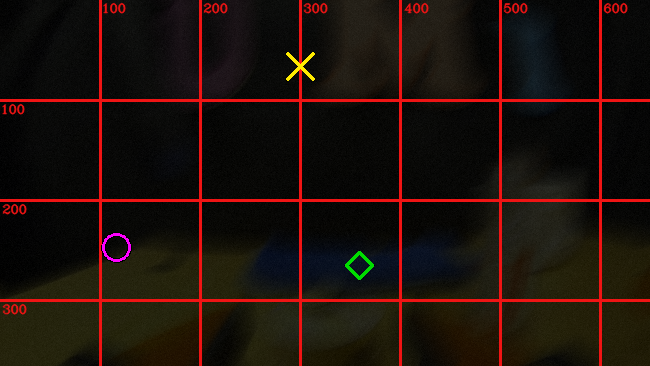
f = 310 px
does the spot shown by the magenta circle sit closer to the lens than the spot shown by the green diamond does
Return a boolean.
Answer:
False
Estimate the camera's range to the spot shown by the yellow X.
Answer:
Its depth is about 0.557 metres.
